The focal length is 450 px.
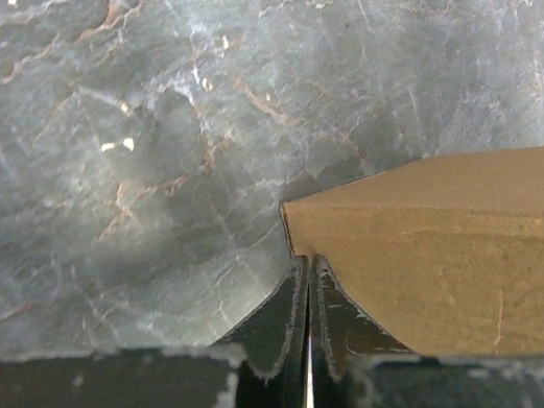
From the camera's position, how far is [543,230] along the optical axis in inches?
3.51

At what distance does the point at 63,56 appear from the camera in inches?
4.80

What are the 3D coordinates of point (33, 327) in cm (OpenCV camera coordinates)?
(-6.0, 3.2, 12.1)

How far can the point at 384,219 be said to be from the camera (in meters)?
0.124

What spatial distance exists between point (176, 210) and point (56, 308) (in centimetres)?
4.2

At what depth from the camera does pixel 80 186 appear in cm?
12.6

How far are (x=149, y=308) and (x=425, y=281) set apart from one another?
81 millimetres

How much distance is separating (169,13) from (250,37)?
0.092ft

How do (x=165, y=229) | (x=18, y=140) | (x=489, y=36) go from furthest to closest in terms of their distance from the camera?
(x=489, y=36) → (x=165, y=229) → (x=18, y=140)

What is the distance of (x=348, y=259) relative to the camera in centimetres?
14.3

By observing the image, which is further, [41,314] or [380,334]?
[41,314]

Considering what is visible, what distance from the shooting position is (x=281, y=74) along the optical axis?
0.530 ft

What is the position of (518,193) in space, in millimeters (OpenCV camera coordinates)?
(63, -3, 109)

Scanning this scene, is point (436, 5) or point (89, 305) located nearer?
point (89, 305)

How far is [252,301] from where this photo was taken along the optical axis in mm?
159

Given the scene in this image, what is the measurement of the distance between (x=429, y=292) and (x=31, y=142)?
0.110 metres

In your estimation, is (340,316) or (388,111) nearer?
(340,316)

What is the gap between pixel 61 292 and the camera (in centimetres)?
12.4

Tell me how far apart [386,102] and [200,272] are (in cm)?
11.0

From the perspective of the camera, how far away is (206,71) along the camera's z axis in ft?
0.475

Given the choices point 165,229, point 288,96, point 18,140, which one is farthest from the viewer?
point 288,96

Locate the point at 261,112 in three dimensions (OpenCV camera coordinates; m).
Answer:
(-0.003, -0.032, 0.157)
